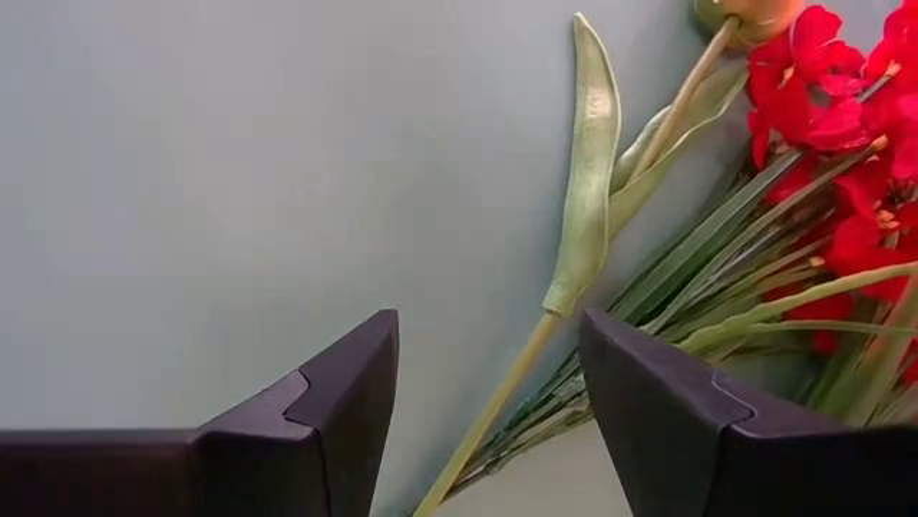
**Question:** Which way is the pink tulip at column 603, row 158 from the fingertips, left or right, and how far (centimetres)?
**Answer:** Best guess: 3.7 centimetres right.

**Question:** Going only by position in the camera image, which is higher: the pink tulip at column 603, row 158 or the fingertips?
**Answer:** In the camera image, the pink tulip at column 603, row 158 appears higher than the fingertips.

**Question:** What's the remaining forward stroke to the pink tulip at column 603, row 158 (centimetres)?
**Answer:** About 5.7 centimetres along the axis.

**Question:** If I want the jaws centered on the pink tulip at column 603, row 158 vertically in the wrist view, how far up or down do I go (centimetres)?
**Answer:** 3.1 centimetres up in the tool frame.

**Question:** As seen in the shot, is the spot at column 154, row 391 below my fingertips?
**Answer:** Yes.

